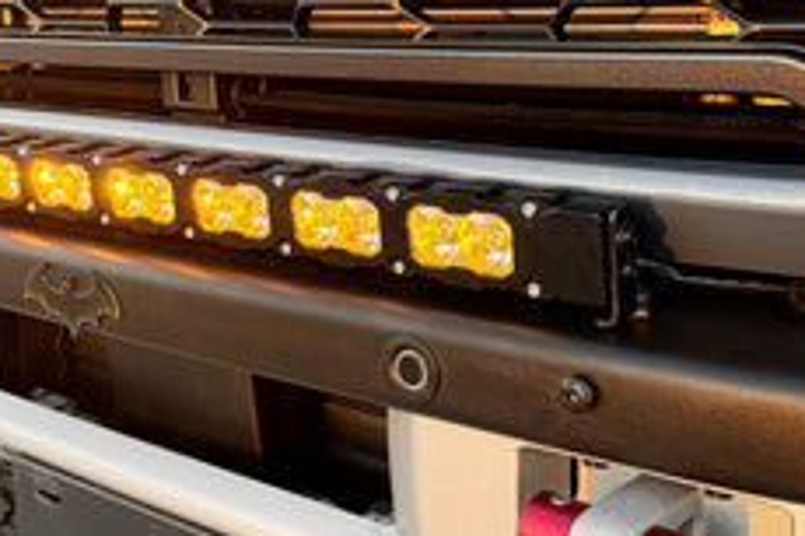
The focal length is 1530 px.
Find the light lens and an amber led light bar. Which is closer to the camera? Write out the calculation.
Light lens: pixel (463, 239), depth ≈ 95.8 cm
Amber led light bar: pixel (260, 211), depth ≈ 106.0 cm
Depths: 95.8 < 106.0
Closer: light lens
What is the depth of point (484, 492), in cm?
97.8
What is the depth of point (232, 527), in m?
1.129
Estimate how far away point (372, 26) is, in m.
1.072
